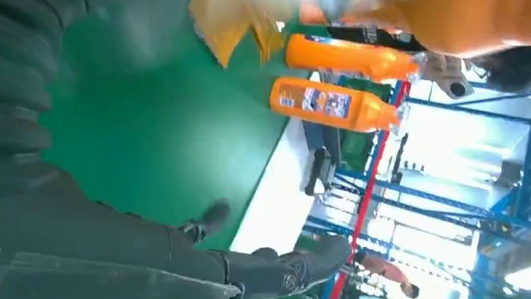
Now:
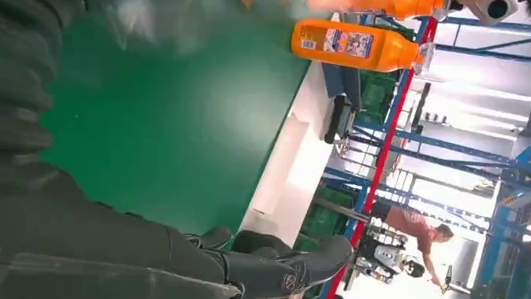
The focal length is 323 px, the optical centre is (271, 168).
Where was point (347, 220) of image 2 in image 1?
hidden
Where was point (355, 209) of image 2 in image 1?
hidden
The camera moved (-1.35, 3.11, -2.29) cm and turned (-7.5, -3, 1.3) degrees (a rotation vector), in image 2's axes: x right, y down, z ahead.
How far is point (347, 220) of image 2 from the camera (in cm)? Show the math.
In image 1: hidden, so can't triangulate
Depth by eye ≈ 195.5 cm
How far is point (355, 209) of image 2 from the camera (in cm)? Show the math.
In image 1: hidden, so can't triangulate
Depth by eye ≈ 194.9 cm
